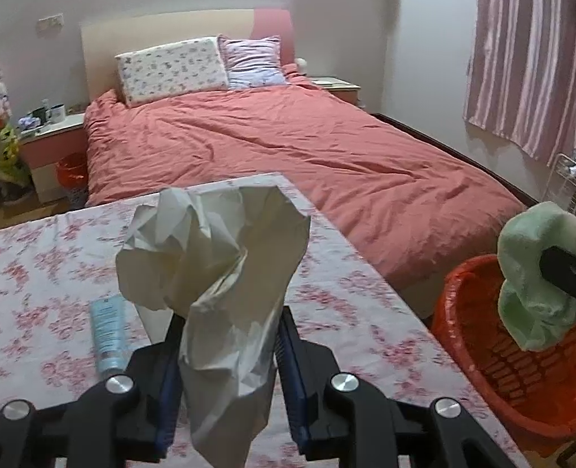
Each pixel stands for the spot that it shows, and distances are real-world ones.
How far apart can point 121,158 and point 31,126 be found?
98.3cm

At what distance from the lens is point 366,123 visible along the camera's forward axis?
167.5cm

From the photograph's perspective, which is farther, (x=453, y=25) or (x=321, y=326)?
(x=453, y=25)

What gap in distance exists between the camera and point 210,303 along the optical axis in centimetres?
9.3

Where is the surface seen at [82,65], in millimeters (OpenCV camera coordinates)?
(-1278, -1104, 1747)

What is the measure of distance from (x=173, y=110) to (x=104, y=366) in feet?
5.581

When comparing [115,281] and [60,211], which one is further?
[60,211]

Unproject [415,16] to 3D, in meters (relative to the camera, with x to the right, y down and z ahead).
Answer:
(1.209, -1.897, 2.493)

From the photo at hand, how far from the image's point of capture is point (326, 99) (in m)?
1.967

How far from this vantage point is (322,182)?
1.122m

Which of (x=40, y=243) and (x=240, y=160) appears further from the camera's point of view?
(x=240, y=160)

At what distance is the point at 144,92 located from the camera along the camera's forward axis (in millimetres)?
1787

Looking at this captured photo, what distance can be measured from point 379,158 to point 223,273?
1305 millimetres

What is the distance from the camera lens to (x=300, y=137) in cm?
145.9

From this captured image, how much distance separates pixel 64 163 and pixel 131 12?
1.087 m

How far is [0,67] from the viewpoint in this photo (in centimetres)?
142.2

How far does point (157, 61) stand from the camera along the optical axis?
5.946ft
